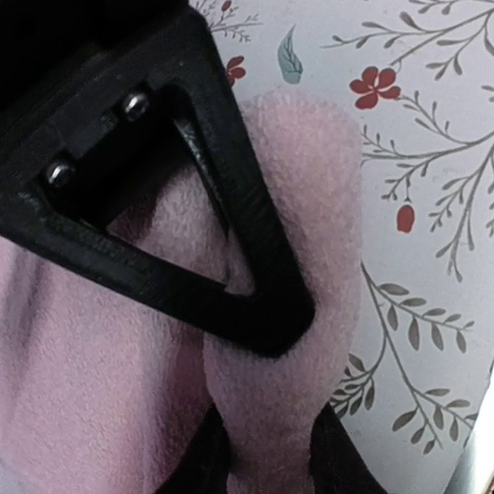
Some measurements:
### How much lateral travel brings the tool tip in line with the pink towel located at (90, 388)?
6.6 cm left, more or less.

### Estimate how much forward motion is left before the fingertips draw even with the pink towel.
Roughly 1.7 cm.

